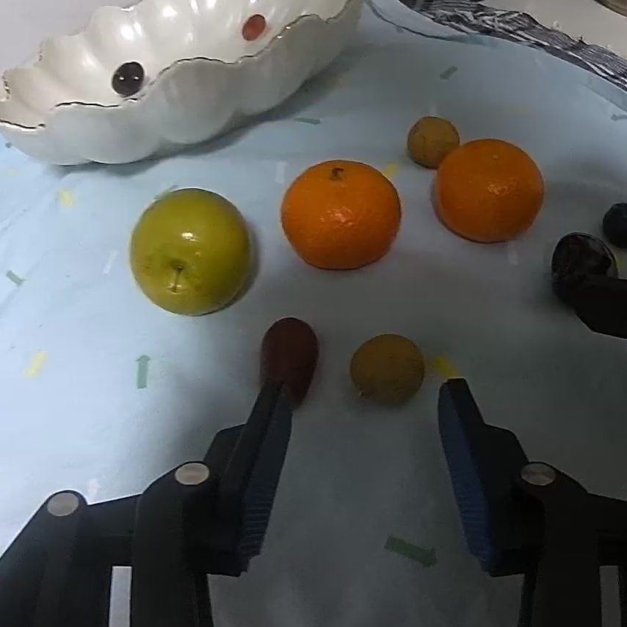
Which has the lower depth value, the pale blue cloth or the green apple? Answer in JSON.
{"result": "green apple"}
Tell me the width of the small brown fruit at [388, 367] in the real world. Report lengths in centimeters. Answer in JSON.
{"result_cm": 2.4}
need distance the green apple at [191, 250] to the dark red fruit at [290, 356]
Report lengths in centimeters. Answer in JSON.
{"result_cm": 4.9}
